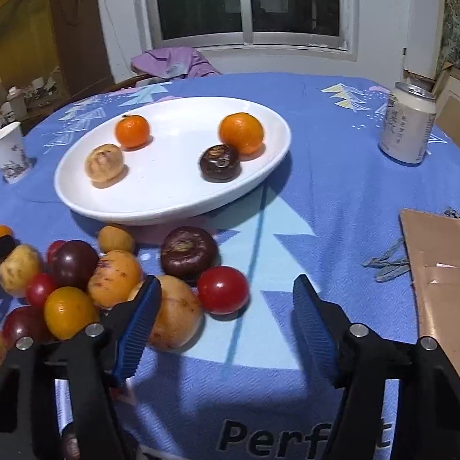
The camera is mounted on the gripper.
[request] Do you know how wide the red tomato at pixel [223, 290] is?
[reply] Close to 3.0 centimeters.
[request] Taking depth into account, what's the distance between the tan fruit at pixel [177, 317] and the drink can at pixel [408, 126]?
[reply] approx 29.2 centimeters
